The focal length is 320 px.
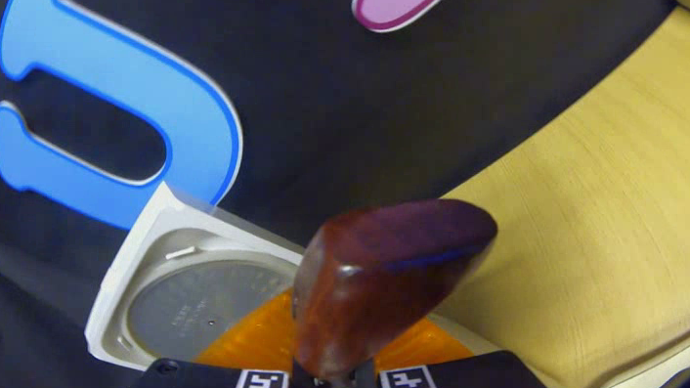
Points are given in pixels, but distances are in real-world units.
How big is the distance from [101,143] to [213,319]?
212 millimetres

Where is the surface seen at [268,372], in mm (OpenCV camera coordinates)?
(-20, 58, 73)

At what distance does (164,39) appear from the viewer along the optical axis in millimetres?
172

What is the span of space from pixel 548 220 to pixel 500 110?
7.48 inches

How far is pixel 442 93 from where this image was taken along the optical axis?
0.278 metres

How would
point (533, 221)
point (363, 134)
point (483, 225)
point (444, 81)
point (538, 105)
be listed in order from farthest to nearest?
point (533, 221) → point (538, 105) → point (363, 134) → point (444, 81) → point (483, 225)

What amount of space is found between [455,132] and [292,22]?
0.228 m

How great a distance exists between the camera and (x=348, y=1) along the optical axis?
0.183m

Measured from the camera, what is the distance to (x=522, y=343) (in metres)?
0.311

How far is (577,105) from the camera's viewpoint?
385 mm

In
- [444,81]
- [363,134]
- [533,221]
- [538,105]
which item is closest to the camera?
[444,81]

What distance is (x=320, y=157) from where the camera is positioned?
1.031 ft

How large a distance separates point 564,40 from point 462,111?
165 millimetres

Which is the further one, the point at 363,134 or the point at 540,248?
the point at 540,248

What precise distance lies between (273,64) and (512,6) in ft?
0.733

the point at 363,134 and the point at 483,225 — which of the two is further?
the point at 363,134

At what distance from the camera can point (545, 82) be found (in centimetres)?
30.2

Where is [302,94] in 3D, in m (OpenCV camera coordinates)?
(-0.034, -0.092, 0.242)

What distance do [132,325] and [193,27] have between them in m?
0.276

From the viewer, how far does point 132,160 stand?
255 millimetres

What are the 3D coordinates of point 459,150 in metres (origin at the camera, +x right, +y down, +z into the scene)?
(0.144, -0.057, 0.372)

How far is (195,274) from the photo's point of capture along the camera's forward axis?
8.55 inches
